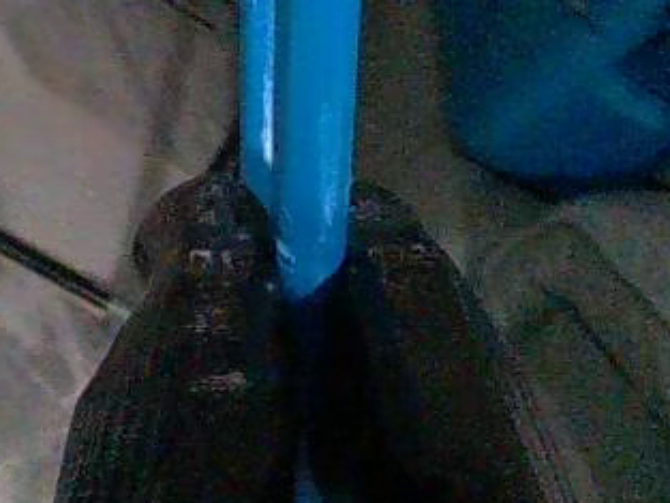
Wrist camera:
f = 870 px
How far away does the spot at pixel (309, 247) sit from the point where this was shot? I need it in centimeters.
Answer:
I'd say 7.5 centimetres.
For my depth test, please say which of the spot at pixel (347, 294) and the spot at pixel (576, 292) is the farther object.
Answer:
The spot at pixel (576, 292) is more distant.
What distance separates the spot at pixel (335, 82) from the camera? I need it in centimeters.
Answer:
The depth is 7.1 centimetres.
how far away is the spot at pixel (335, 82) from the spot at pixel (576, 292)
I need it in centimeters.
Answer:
The distance is about 59.9 centimetres.
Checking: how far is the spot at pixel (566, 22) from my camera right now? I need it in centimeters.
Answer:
I'd estimate 67.9 centimetres.
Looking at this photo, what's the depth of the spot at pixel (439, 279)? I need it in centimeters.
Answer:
Looks like 7.5 centimetres.
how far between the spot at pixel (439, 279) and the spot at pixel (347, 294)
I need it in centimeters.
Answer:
I get 0.8 centimetres.
